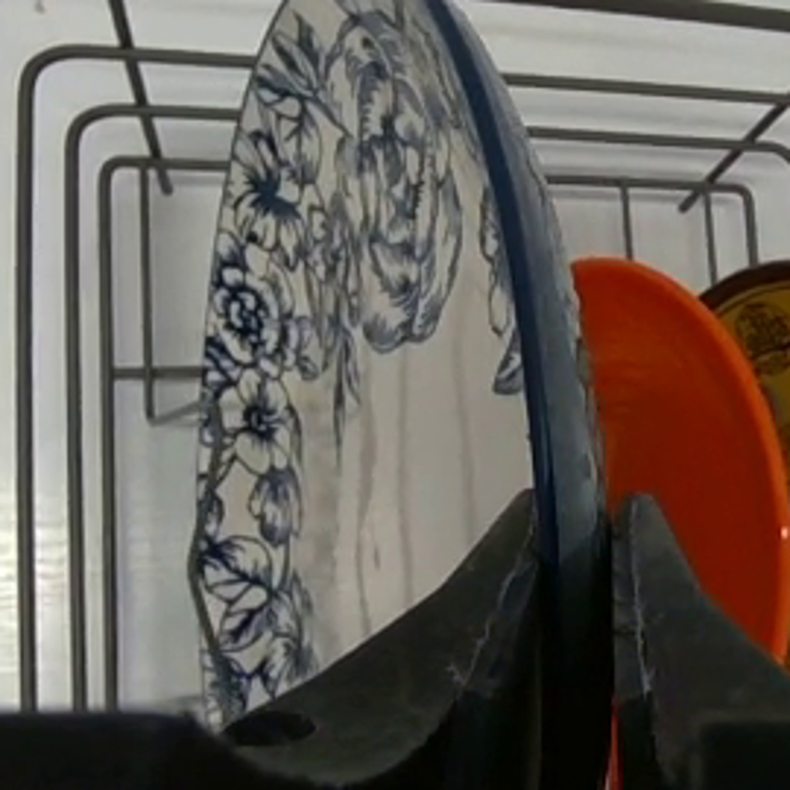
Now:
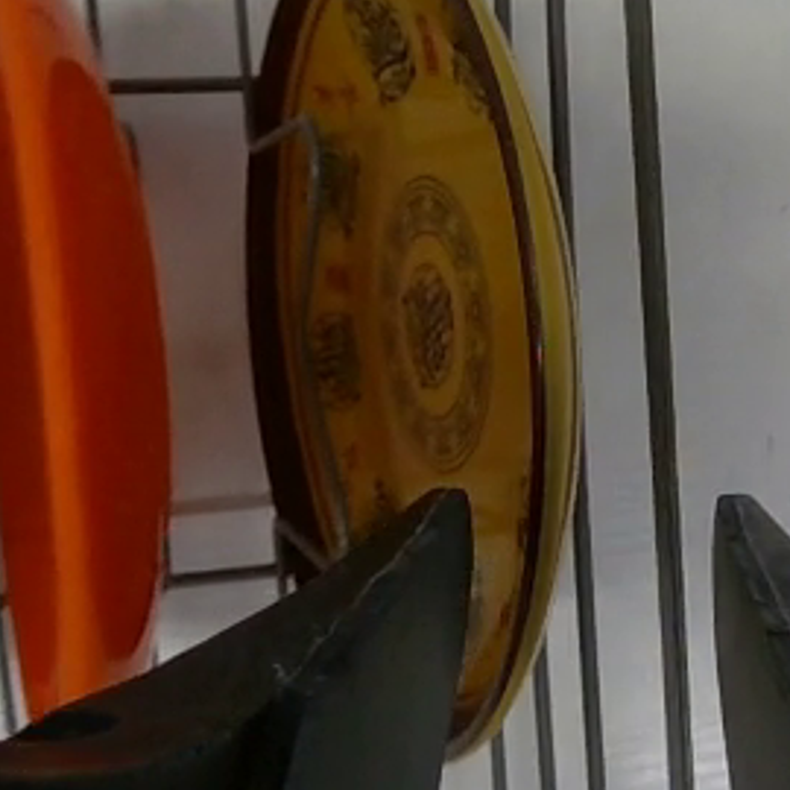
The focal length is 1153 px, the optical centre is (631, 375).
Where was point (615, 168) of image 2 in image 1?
out of view
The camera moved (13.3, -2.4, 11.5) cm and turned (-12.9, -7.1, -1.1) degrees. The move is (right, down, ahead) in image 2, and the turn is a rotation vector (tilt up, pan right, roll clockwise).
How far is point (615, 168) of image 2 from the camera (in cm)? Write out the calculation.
Match in image 1: out of view, so can't triangulate
Depth by eye ~ 29.5 cm
